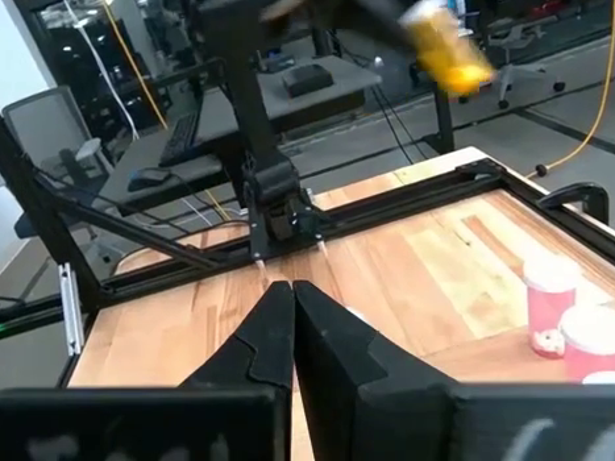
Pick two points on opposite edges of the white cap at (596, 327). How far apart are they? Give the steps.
Actual span ≈ 2.4 cm
Endpoints: (596, 304), (596, 353)
Span in the image = 353 − 304 = 49 px
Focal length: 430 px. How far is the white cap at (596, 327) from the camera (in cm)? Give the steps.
Depth = focal length × actual span / span in the image = 430 × 2.4 / 49 = 21.1 cm
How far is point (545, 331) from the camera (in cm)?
25.7
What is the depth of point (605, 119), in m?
2.48
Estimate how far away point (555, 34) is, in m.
3.29
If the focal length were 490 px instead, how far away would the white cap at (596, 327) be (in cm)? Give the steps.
Depth = focal length × actual span / span in the image = 490 × 2.4 / 49 = 24.0 cm
